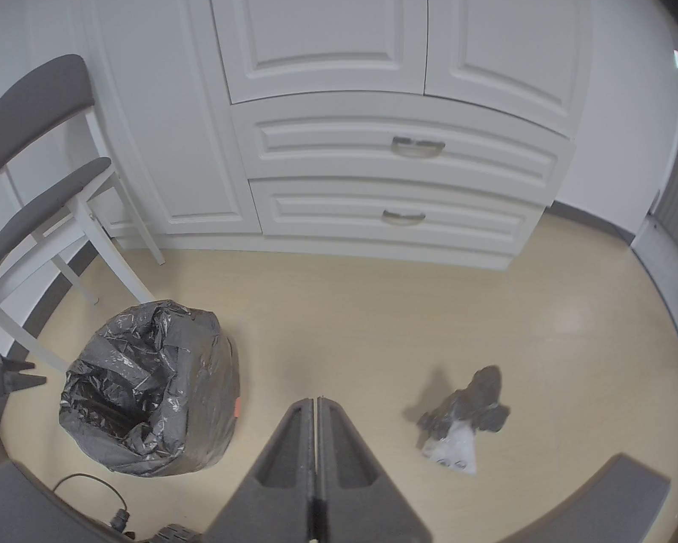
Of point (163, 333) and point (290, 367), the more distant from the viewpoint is point (290, 367).
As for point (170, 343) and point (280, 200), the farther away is point (280, 200).
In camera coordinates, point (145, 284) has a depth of 60 cm.
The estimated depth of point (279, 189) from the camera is 54 cm.
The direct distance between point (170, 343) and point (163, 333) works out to 3 cm.
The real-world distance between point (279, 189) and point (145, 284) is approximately 59 cm.
